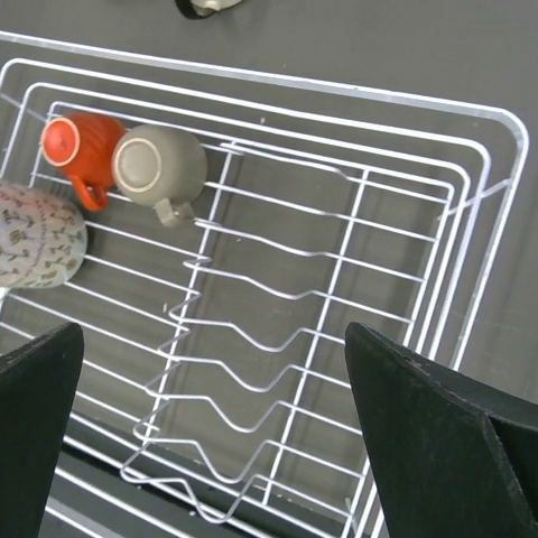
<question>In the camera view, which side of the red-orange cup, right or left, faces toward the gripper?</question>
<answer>right</answer>
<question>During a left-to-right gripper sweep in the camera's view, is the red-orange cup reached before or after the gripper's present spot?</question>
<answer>before</answer>
